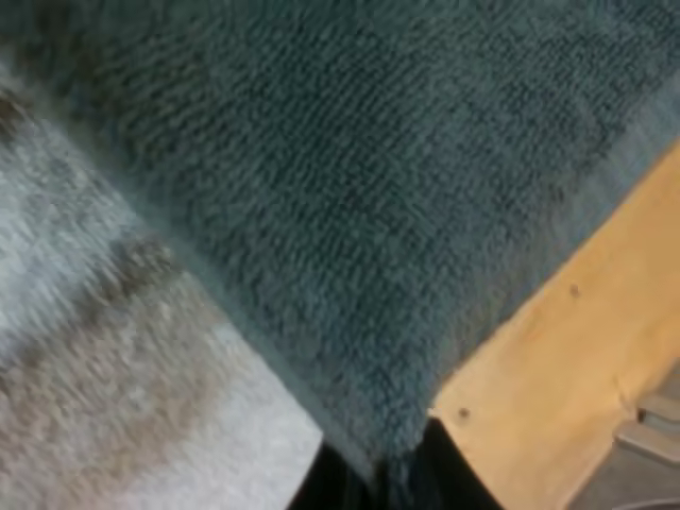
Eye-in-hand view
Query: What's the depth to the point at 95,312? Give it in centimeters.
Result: 15.1
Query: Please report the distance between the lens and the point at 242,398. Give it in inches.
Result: 7.0
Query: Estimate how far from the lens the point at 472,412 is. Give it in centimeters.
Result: 22.4
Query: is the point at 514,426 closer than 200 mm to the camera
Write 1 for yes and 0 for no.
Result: 0
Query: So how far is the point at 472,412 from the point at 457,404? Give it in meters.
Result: 0.021
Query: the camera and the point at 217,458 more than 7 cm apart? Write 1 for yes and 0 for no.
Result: 1
